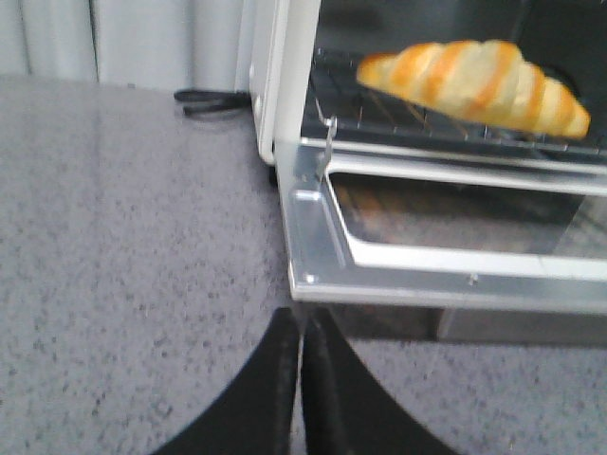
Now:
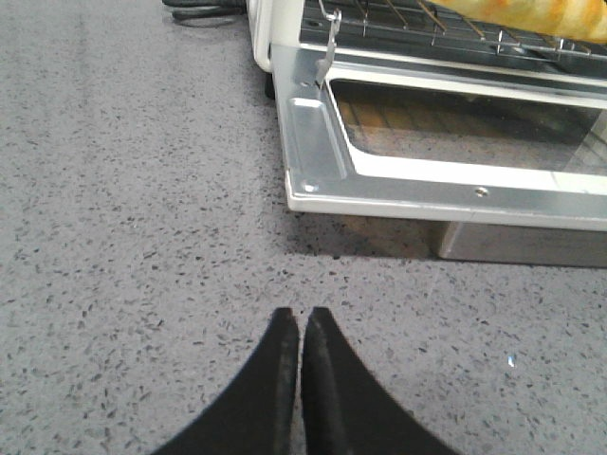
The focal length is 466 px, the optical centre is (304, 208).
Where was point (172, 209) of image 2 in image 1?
[181, 297]
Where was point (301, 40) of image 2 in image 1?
[302, 136]
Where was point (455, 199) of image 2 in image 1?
[447, 284]
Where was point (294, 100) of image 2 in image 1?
[296, 194]
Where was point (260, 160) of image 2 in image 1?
[264, 246]
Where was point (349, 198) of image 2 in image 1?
[348, 285]
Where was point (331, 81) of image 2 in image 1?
[330, 175]
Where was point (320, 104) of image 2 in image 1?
[320, 197]
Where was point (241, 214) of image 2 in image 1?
[246, 300]
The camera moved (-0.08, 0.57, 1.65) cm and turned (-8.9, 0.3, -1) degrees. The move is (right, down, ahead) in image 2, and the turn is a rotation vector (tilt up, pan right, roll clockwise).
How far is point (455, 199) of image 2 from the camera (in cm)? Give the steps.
In image 1: (447, 284)
Lens distortion: small
Without the rotation = (447, 284) rotated by (8.9, -0.3, 1) degrees = (442, 213)
Parallax in y = 213 - 199 = 14 px
Pixels from centre = 213 - 208 = 5 px
Depth = (focal length × move down - pixels from centre × move ahead) / parallax = (466 × 0.57 - 5 × 1.65) / 14 = (265.62 - 8.25) / 14 = 257.37 / 14 = 18.4 cm
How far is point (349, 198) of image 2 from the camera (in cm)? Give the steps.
In image 1: (348, 285)
Lens distortion: small
Without the rotation = (348, 285) rotated by (8.9, -0.3, 1) degrees = (344, 213)
Parallax in y = 213 - 198 = 15 px
Pixels from centre = 213 - 208 = 5 px
Depth = (focal length × move down - pixels from centre × move ahead) / parallax = (466 × 0.57 - 5 × 1.65) / 15 = (265.62 - 8.25) / 15 = 257.37 / 15 = 17.2 cm
